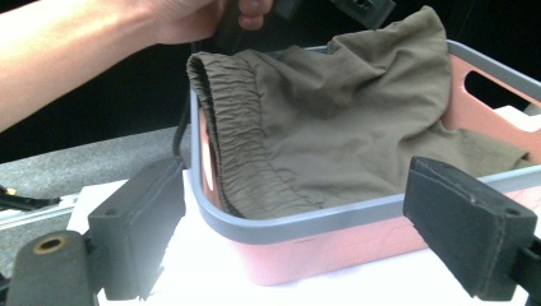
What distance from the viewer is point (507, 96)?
1.023 meters

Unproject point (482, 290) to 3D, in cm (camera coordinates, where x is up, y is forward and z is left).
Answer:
(-3.3, 6.6, -5.1)

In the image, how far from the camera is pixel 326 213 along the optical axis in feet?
0.430

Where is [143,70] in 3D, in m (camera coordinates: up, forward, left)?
(0.301, 1.015, 0.465)

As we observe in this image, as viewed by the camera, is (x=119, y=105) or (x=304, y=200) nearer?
(x=304, y=200)

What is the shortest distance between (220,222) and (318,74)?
166 mm

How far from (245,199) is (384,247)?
10.4cm

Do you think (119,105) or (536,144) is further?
(119,105)

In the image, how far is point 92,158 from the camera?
1.295 m

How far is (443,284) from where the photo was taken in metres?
0.193

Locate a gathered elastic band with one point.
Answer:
[331, 121]

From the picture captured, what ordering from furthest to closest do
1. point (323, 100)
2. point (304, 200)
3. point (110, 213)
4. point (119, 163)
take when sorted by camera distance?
point (119, 163) > point (323, 100) > point (304, 200) > point (110, 213)

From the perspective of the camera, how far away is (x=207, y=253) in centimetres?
21.5

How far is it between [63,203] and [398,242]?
1.301 metres

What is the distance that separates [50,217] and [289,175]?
1.213m

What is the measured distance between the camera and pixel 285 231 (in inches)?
5.10

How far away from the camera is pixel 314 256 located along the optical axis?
0.557 ft

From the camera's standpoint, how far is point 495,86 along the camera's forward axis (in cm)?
106.5
